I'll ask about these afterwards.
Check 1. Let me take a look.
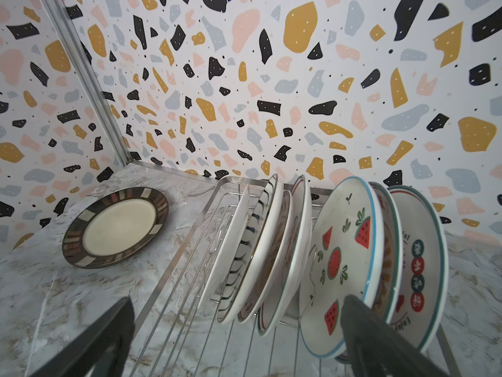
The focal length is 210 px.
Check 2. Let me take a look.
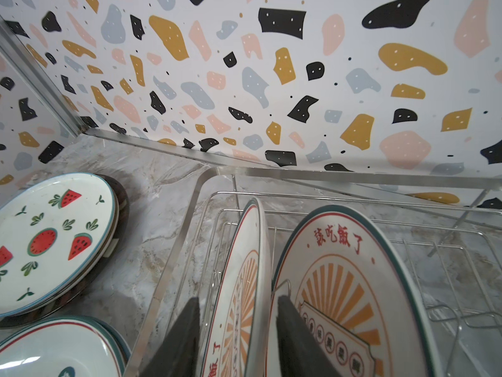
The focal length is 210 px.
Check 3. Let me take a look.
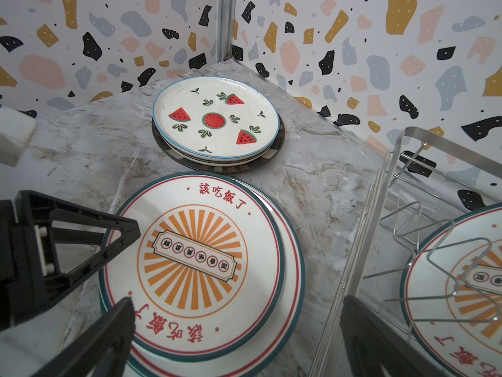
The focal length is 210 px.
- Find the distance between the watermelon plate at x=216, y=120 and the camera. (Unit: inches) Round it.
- 14 inches
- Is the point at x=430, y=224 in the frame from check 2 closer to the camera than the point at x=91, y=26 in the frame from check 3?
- yes
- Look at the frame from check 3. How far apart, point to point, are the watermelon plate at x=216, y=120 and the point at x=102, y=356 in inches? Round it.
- 13 inches
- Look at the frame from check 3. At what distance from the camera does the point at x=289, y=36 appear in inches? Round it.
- 18 inches
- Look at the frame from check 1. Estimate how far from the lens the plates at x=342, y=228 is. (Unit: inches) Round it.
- 12 inches
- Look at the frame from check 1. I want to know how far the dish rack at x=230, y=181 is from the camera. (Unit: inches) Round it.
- 22 inches
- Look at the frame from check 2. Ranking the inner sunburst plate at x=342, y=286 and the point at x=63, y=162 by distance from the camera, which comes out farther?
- the point at x=63, y=162
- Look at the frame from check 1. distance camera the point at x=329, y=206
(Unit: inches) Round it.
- 14 inches
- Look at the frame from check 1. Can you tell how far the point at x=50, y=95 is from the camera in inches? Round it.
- 20 inches
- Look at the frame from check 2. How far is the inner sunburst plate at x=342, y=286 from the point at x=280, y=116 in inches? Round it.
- 10 inches
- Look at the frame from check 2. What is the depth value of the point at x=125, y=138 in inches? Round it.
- 19 inches
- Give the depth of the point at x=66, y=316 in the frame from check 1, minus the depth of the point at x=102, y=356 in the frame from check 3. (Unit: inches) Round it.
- 11 inches
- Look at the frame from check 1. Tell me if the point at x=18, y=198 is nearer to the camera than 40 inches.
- yes
